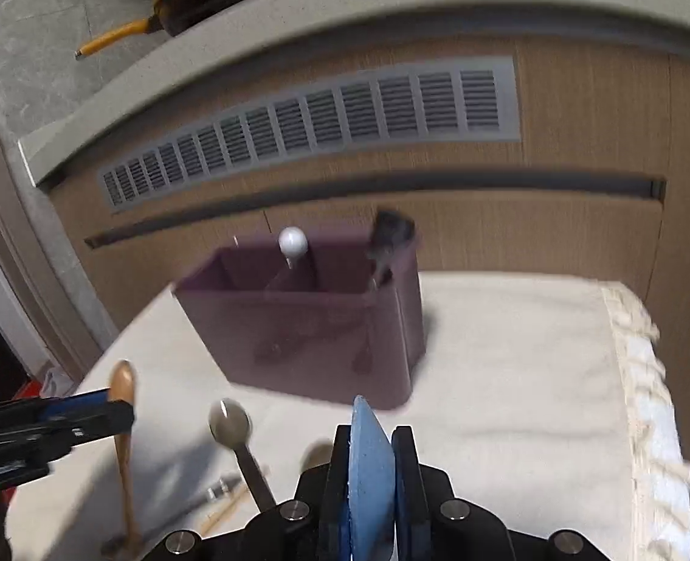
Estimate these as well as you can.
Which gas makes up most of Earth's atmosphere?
Nitrogen makes up most of Earth's atmosphere.
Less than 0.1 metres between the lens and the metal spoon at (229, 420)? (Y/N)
N
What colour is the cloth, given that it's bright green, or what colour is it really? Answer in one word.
Cream
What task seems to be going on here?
Utensils seem to be being sorted or put into a divided container.
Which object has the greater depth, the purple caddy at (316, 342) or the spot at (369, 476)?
The purple caddy, by depth.
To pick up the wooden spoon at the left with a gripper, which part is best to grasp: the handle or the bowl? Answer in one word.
Handle
